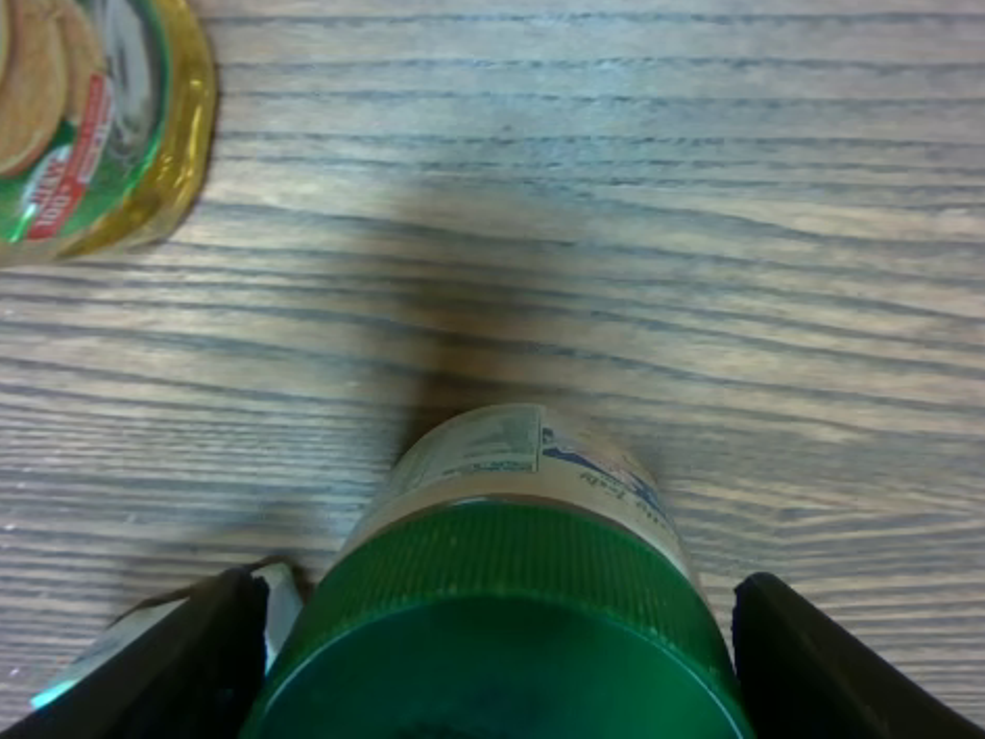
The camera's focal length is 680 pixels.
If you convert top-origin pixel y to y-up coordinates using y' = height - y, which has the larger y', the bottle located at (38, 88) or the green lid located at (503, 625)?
The bottle.
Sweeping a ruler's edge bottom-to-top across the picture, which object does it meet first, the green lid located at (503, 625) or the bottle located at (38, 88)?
The green lid.
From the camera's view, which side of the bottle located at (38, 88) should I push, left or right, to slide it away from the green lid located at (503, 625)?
Right.
